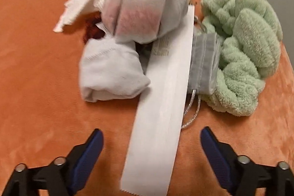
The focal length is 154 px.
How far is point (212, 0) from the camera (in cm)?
15.1
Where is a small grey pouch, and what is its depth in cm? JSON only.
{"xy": [205, 65], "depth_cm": 13.5}
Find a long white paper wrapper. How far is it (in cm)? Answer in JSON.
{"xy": [163, 105], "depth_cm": 13.0}
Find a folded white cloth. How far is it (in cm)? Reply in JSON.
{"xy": [111, 72], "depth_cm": 12.3}
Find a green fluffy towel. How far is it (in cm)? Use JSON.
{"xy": [243, 45], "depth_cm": 12.0}
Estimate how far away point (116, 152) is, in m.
0.129
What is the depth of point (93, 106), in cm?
14.5
